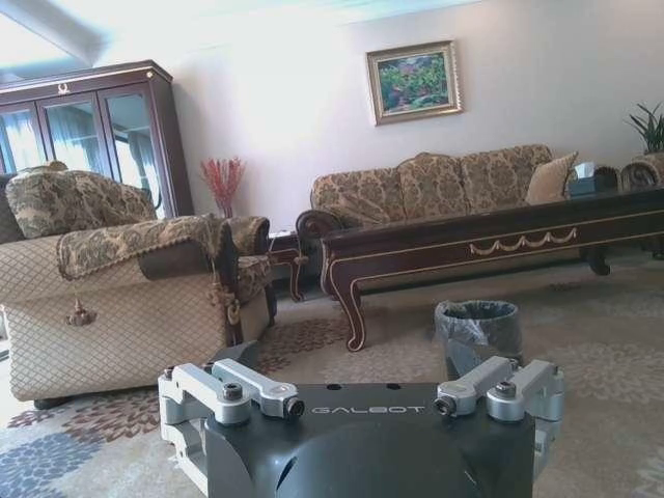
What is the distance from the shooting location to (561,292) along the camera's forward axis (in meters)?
2.185

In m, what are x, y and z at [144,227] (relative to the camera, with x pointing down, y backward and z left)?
(-0.095, -1.417, 0.658)

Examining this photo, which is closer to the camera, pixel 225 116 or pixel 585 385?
pixel 585 385

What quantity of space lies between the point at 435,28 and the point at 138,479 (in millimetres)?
3925

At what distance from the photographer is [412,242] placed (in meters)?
1.724

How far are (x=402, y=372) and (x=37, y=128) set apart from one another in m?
3.591

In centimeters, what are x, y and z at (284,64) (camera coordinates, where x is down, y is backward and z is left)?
(-171.5, -366.8, 44.1)

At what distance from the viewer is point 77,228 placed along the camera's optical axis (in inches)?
63.59

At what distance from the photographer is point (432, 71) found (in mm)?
3645

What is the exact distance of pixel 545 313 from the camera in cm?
186.7

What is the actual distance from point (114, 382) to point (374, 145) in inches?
113.92

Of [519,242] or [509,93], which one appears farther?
[509,93]

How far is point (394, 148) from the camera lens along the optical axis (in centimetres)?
373.4

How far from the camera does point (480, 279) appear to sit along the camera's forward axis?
9.407 ft

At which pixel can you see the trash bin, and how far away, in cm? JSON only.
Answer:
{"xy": [477, 329], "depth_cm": 107.8}

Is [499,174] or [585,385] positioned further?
[499,174]

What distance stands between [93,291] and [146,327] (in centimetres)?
23.3

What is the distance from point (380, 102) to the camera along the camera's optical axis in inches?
145.11
